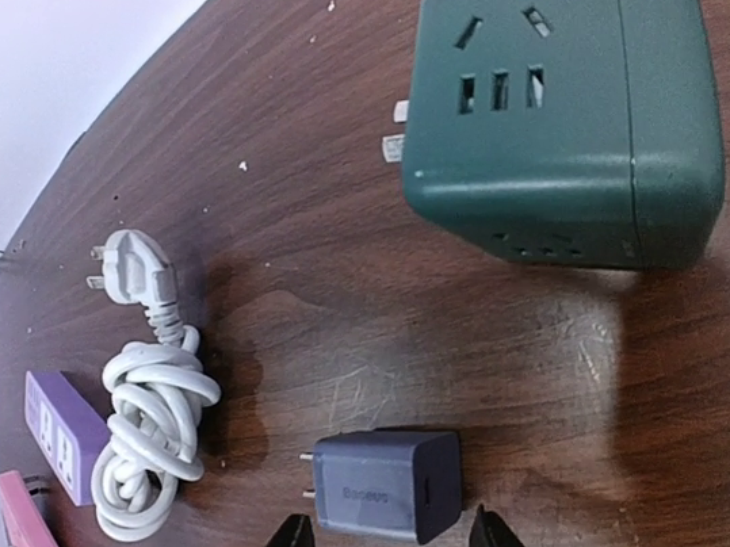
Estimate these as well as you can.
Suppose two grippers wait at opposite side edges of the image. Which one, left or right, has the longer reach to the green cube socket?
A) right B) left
B

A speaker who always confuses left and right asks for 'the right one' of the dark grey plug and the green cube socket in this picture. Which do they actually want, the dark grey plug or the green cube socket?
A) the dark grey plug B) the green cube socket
A

